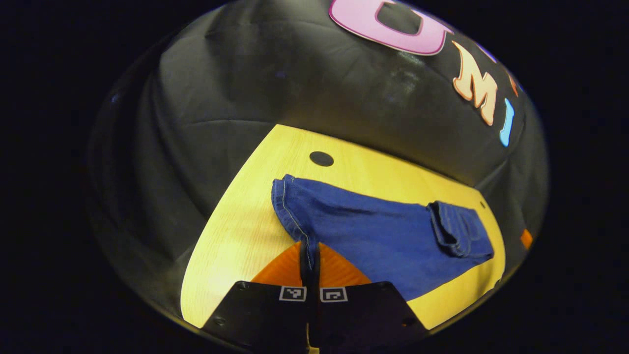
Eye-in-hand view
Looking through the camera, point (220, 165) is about 48 cm away.
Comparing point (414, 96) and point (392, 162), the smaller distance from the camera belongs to point (414, 96).
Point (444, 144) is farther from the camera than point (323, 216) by 16 cm.
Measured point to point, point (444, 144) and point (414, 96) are 23 cm apart.
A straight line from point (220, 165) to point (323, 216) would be 44 cm long.
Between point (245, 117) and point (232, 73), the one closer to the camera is point (232, 73).
